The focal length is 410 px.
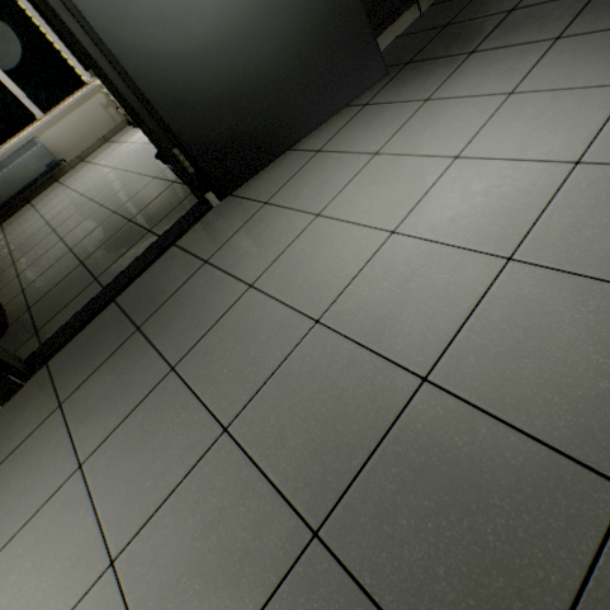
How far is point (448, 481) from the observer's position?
101 centimetres

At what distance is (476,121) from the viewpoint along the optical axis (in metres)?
1.89

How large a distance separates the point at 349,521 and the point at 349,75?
2580 mm

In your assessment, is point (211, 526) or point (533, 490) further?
point (211, 526)

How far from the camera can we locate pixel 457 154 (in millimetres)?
1796

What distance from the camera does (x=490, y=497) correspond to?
94 centimetres

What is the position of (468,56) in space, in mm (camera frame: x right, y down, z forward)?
(1010, -1535, 2357)

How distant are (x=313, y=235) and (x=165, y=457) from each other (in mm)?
1120

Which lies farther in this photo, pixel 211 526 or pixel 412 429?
pixel 211 526

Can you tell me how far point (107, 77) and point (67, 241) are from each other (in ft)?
7.07

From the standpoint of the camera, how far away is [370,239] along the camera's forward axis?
67.6 inches

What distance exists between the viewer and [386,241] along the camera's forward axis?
166 cm

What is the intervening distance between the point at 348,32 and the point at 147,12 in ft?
3.91

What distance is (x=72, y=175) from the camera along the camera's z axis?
6001 millimetres

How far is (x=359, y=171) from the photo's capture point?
2.11m

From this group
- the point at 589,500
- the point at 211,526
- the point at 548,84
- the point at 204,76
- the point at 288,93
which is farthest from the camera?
the point at 288,93

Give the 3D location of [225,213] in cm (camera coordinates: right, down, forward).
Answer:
(-51, -60, 259)

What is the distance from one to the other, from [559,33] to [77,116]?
6.61 m

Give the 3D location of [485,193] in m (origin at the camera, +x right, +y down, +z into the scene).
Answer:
(0.71, -0.44, 1.55)

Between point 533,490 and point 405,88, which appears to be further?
point 405,88

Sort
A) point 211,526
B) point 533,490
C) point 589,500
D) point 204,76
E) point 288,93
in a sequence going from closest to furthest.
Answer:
point 589,500 → point 533,490 → point 211,526 → point 204,76 → point 288,93

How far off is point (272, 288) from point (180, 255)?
94cm

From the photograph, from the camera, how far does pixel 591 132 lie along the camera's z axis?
58.0 inches
